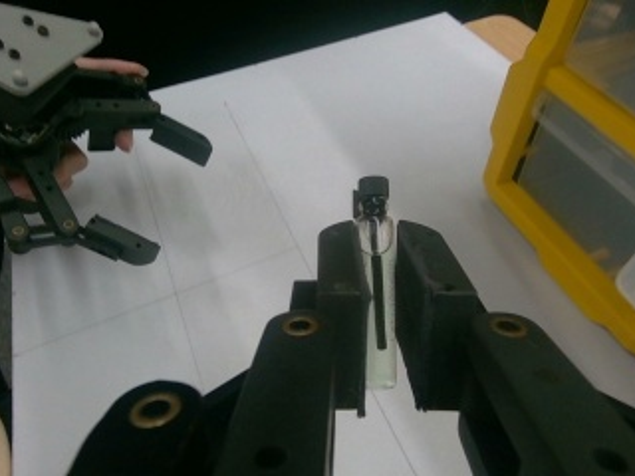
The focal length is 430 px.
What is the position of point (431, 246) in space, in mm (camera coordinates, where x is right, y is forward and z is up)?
(24, 90, -2)

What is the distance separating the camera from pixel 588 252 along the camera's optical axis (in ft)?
0.90

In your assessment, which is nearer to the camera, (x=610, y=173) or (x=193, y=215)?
(x=610, y=173)

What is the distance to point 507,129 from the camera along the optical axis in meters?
0.28

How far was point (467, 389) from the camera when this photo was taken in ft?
0.24

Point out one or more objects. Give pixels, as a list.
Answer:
- small clear glass vial (374,288)

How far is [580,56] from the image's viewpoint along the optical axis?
225mm

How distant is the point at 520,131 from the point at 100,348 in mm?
308

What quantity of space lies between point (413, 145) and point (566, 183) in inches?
5.60

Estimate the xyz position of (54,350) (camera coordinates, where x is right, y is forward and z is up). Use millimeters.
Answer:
(-170, 286, -73)

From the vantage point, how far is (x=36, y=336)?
0.29 m

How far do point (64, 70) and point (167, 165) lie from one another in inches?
5.87

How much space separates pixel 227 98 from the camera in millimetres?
435

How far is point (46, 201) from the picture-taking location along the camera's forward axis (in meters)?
0.23

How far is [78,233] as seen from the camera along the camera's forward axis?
239 millimetres

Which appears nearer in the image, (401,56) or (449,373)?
(449,373)

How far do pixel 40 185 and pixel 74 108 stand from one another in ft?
0.18

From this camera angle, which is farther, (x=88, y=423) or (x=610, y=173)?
(x=88, y=423)
